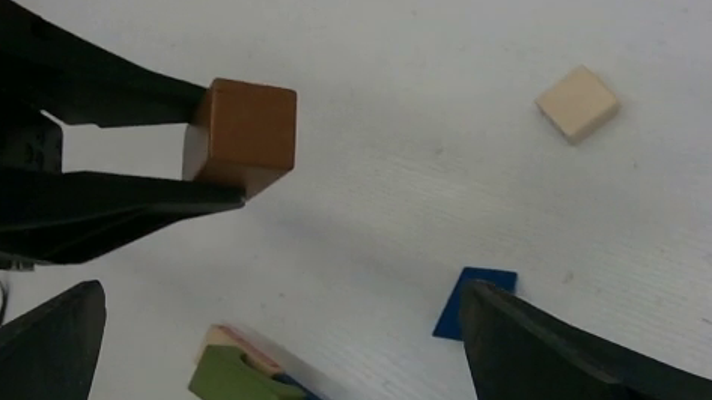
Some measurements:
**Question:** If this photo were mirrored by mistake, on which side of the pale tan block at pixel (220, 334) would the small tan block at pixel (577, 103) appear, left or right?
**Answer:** Left.

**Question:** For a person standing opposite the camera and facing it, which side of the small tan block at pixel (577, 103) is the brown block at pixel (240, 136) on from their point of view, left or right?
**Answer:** Right.

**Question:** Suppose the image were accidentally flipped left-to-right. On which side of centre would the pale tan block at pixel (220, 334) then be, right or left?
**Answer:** Right.

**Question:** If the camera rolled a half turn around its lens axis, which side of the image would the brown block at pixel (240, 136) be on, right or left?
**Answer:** Right.

